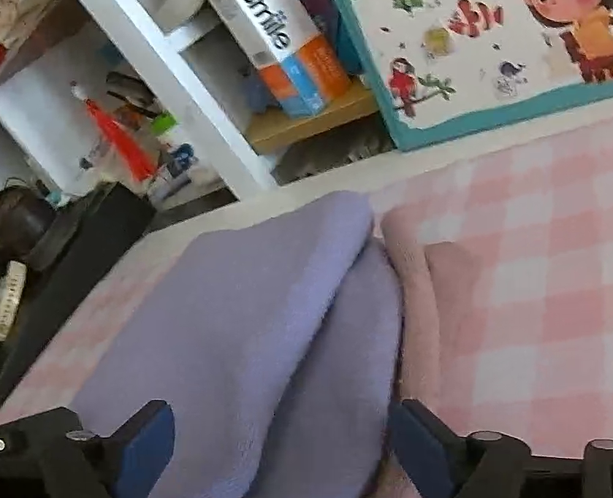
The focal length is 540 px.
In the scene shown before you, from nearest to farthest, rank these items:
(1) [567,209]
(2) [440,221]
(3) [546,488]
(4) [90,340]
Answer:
(3) [546,488], (1) [567,209], (2) [440,221], (4) [90,340]

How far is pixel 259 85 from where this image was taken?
0.535 metres

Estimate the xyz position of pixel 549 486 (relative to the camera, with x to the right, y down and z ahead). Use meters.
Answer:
(0.041, 0.039, 0.078)

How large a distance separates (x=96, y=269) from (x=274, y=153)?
0.854ft

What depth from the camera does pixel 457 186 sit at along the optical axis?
32.2 cm

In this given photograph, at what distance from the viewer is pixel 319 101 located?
460mm

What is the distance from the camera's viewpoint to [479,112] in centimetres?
35.1

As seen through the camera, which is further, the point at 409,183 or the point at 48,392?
the point at 48,392

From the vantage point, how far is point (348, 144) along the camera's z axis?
491mm

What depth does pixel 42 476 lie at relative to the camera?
0.245 feet

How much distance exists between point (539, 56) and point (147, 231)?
20.13 inches

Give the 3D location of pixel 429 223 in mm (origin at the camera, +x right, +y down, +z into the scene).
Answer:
(71, -15, 309)

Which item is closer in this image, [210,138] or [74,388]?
[74,388]

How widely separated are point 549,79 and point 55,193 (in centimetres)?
73.5

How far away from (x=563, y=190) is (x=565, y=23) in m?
0.120

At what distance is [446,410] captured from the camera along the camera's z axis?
0.198 m

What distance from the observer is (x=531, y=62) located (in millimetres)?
316

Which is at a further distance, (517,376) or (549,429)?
(517,376)

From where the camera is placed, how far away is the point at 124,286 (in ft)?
1.800

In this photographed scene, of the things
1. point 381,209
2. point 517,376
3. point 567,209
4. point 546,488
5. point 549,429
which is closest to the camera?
point 546,488

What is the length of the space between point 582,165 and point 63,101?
0.803 m

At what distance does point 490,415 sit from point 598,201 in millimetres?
123

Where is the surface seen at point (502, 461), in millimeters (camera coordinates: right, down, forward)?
(33, 34, 81)
